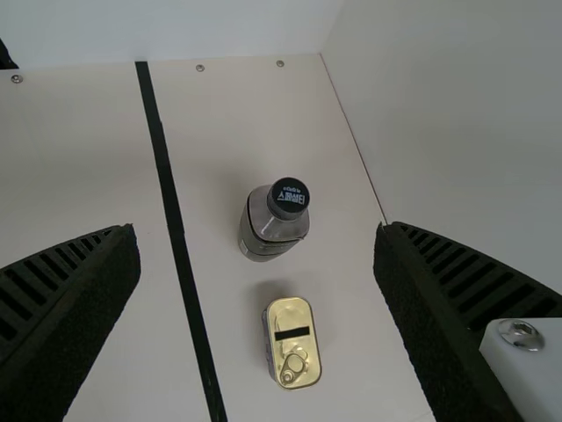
- the black cap seen at [287, 197] est. width: 4 centimeters
- distance the black cap seen at [287, 197] to the bottle seen at [274, 221]: 3 centimeters
